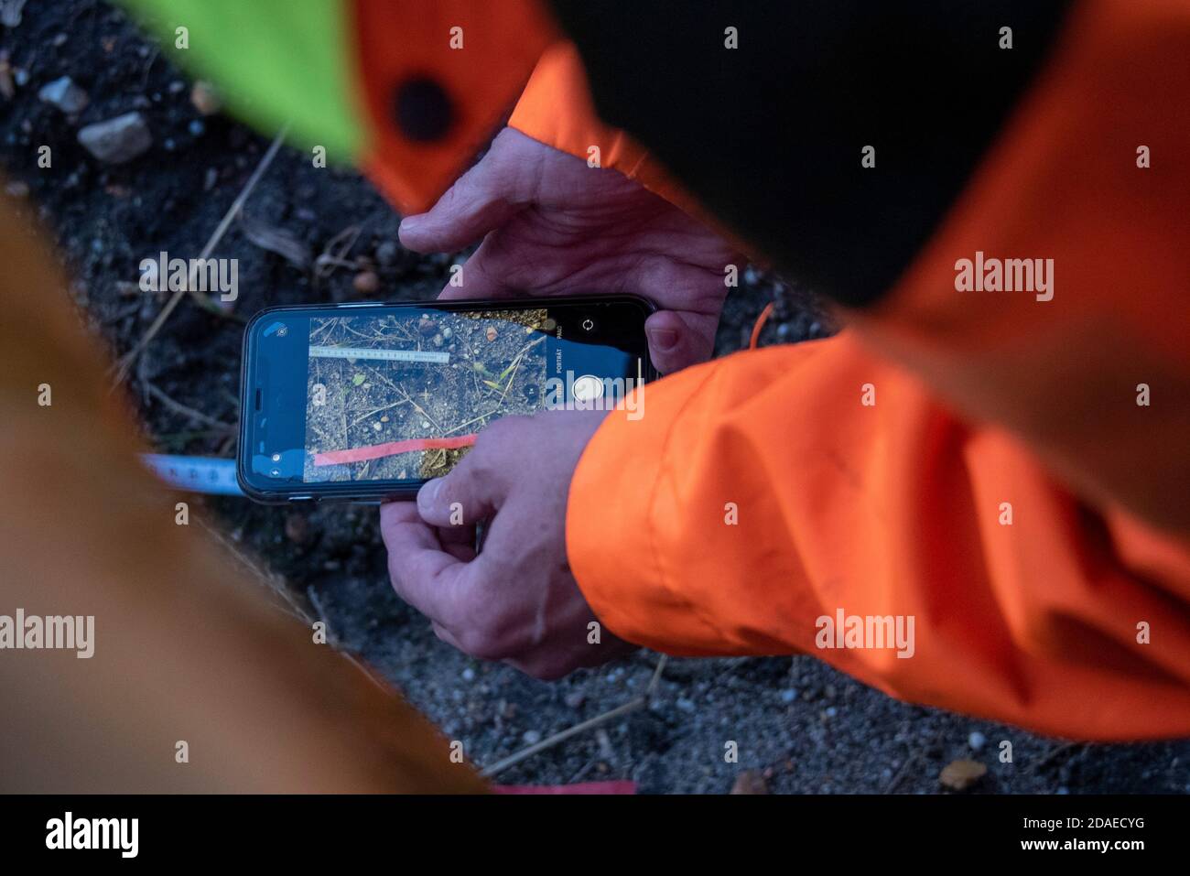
distance from the smartphone at column 417, row 384 to the black phone case at column 375, row 487? No need to be exact. Write numbers in words.
four centimetres
depth of the spot at pixel column 156, row 81
No need to be exact. Write numbers in words.
sixty centimetres
What's the distance from my viewpoint to the spot at pixel column 677, row 523? No need to be exact. Write numbers in words.
thirty-four centimetres
how far away is the jacket sleeve at column 584, row 129 from the camera in this shot
No need to be exact. Write numbers in words.
forty-five centimetres
How far away does the black phone case sit from the point where this was shot? No need to be exact. Write numbers in words.
forty-eight centimetres
